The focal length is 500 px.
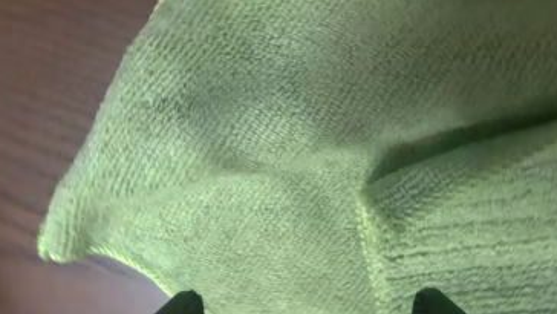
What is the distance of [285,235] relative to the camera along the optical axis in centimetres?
16.9

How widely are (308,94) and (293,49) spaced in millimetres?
14

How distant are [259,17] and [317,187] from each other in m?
0.056

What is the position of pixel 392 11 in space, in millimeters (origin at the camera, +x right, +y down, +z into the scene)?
(33, -42, 142)

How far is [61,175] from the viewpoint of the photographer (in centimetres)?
18.3

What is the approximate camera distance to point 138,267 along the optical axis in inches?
7.28

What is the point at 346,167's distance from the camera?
157 mm

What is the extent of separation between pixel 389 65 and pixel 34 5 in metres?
0.118

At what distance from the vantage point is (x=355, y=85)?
0.150 meters

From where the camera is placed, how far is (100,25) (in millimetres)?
164

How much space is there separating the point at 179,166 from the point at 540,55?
11.3cm

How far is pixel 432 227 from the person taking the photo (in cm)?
15.5

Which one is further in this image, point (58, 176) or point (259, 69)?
point (58, 176)

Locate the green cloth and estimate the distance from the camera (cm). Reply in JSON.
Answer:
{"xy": [430, 74], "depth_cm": 14.4}

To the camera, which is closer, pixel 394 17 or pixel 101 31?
pixel 394 17

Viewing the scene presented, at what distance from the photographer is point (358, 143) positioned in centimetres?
15.4

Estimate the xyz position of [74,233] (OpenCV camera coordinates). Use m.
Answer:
(-0.071, 0.027, 0.176)
